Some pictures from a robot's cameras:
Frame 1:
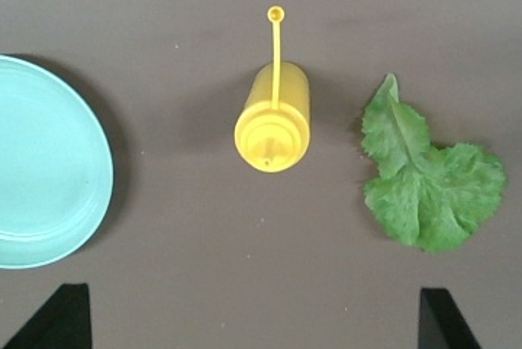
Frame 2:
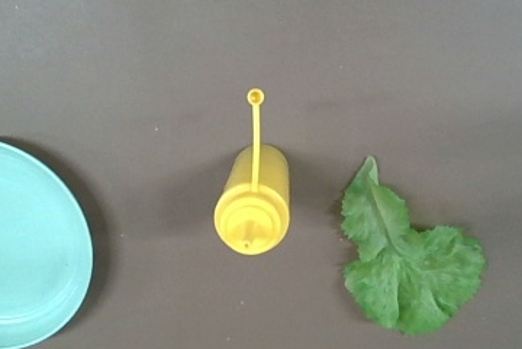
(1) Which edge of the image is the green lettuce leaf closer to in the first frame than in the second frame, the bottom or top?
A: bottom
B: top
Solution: B
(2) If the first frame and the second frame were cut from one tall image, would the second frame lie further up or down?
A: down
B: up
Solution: B
